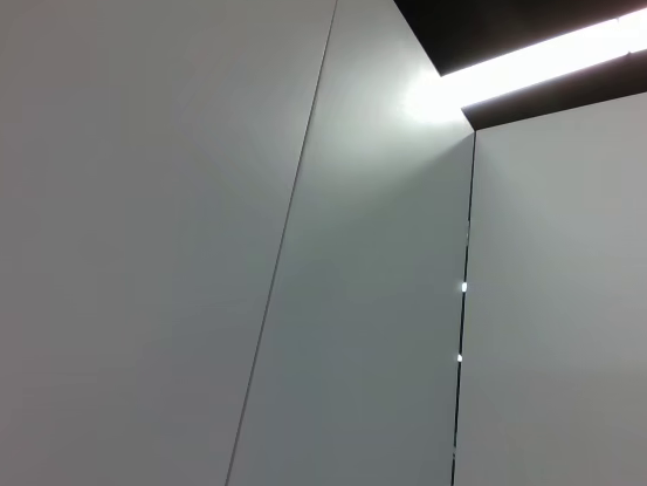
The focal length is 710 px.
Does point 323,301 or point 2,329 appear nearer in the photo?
point 2,329

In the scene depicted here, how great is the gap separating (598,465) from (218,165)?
536 mm

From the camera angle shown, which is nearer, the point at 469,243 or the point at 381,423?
the point at 381,423

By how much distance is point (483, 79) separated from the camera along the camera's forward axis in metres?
2.857

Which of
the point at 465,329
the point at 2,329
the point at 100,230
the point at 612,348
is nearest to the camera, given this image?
the point at 2,329

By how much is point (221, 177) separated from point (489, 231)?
569mm

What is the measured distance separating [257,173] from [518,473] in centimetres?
48.7

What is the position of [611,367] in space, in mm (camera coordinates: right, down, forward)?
(333, 144, 834)

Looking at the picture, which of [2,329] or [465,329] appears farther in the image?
[465,329]

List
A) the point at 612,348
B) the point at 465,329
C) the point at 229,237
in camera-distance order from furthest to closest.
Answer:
the point at 465,329 → the point at 612,348 → the point at 229,237

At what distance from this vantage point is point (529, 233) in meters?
1.001

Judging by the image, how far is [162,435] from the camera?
494 millimetres

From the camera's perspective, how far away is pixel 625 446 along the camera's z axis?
0.782m

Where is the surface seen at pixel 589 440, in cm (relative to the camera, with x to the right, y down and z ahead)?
(29.8, 22.3, 80.8)

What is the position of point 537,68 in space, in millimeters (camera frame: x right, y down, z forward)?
(806, -657, 2732)

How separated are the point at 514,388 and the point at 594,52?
2.049 meters

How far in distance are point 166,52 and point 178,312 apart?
200mm

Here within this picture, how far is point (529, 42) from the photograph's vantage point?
8.799ft

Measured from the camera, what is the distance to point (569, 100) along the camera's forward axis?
301.2cm

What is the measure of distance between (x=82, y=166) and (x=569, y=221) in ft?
2.291

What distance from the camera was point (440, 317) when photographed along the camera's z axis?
0.931 meters

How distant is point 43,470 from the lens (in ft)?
1.360

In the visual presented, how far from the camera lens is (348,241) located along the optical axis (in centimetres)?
75.5
